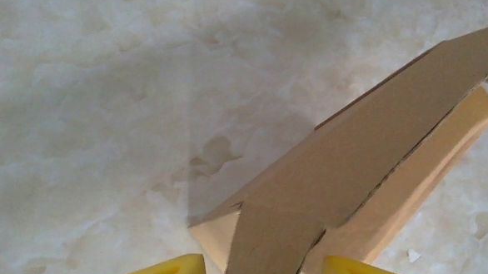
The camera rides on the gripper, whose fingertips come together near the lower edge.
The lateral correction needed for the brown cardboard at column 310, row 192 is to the right.
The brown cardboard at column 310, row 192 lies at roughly 9.9 cm from the camera.
